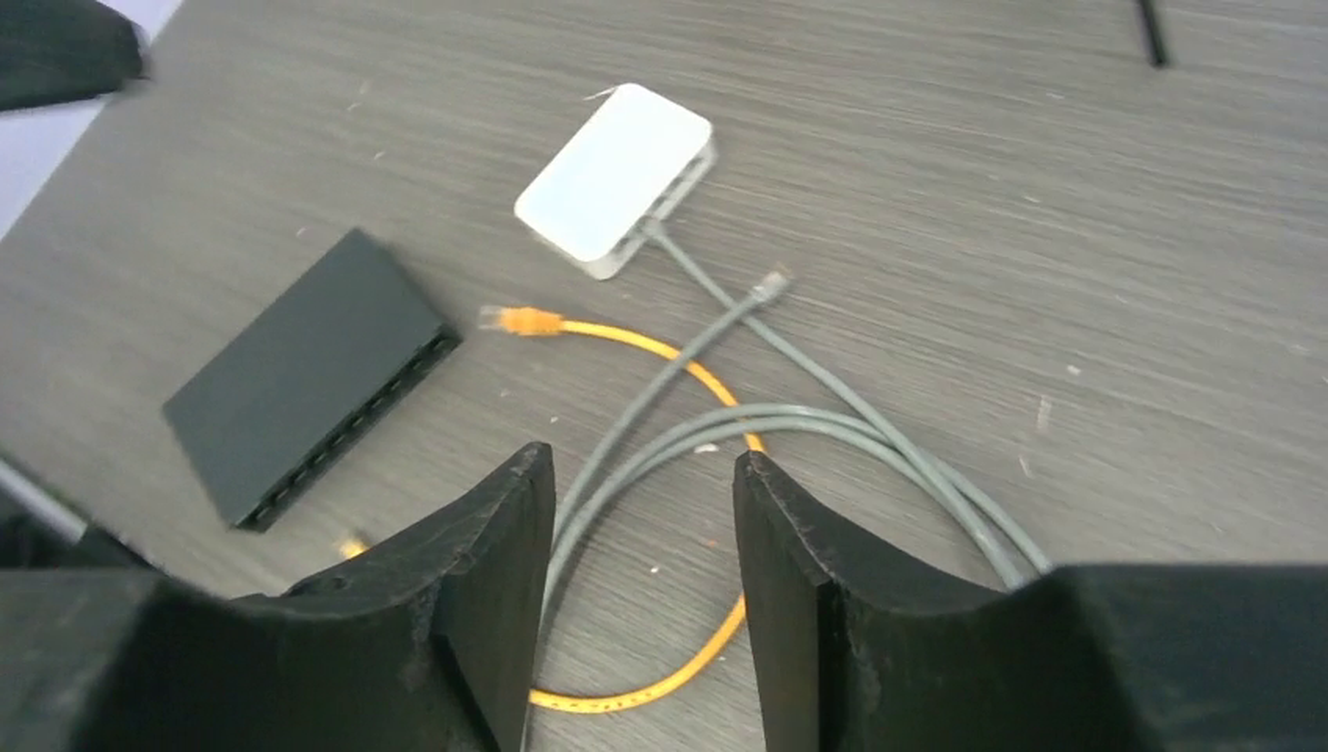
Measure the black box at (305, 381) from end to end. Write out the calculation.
Actual size ≈ 16.0 cm
Edge pixels: (200, 480), (412, 282)
Size in pixels = √((412 - 200)² + (480 - 282)²) = 290 px
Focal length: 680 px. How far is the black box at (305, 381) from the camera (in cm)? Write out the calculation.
Distance = focal length · actual size / size in pixels = 680 · 16.0 / 290 = 37.5 cm
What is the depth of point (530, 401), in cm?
36.4
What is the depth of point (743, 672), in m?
0.29
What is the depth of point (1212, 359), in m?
0.29
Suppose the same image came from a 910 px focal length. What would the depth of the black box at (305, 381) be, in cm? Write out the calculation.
Distance = focal length · actual size / size in pixels = 910 · 16.0 / 290 = 50.2 cm
